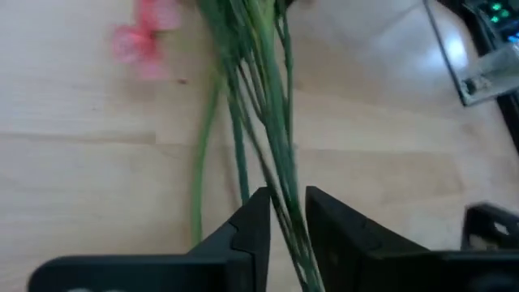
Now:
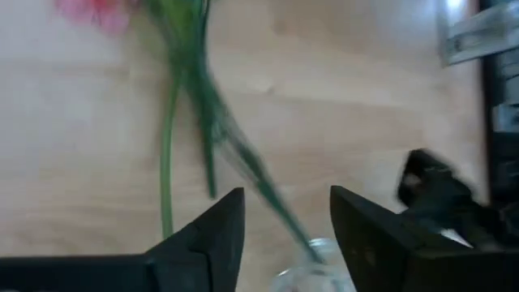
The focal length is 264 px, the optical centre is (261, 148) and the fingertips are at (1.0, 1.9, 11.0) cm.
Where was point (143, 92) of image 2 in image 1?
[172, 158]
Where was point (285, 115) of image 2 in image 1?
[313, 170]
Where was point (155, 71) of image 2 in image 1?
[183, 139]
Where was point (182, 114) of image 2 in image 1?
[211, 177]
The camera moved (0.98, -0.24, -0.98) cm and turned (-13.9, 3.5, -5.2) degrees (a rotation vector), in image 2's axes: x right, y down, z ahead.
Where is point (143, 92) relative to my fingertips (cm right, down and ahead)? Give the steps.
Same point in image 1: (172, 158)
Lens distortion: small
Corrected for the turn = (172, 158) rotated by (13.9, -3.5, 5.2) degrees = (154, 83)
Parallax in x = 154 - 143 = 11 px
Pixels from centre = 154 - 261 = -107 px
Depth = (focal length · move right - pixels from centre · move ahead) / parallax = (264 · 0.98 - (-107) · (-0.98)) / 11 = (258.72 - 104.86) / 11 = 153.86 / 11 = 14.0 cm
Right of the camera = (x - centre x) · depth / focal length = (143 - 261) · 14.0 / 264 = -6.3 cm
Down from the camera = (y - centre y) · depth / focal length = (92 - 148) · 14.0 / 264 = -3.0 cm
Offset = (right, down, depth) - fingertips = (-6.3, -3.0, 14.0) - (1.0, 1.9, 11.0) = (-7.3, -4.9, 3.0) cm
Between the fingers? no
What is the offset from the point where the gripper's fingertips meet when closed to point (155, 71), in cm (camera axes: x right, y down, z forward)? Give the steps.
Same point in image 1: (183, 139)
Lens distortion: small
Corrected for the turn = (183, 139) rotated by (13.9, -3.5, 5.2) degrees = (166, 64)
Parallax in x = 166 - 155 = 11 px
Pixels from centre = 166 - 261 = -95 px
Depth = (focal length · move right - pixels from centre · move ahead) / parallax = (264 · 0.98 - (-95) · (-0.98)) / 11 = (258.72 - 93.1) / 11 = 165.62 / 11 = 15.1 cm
Right of the camera = (x - centre x) · depth / focal length = (155 - 261) · 15.1 / 264 = -6.1 cm
Down from the camera = (y - centre y) · depth / focal length = (71 - 148) · 15.1 / 264 = -4.4 cm
Offset = (right, down, depth) - fingertips = (-6.1, -4.4, 15.1) - (1.0, 1.9, 11.0) = (-7.1, -6.3, 4.1) cm
Between the fingers? no
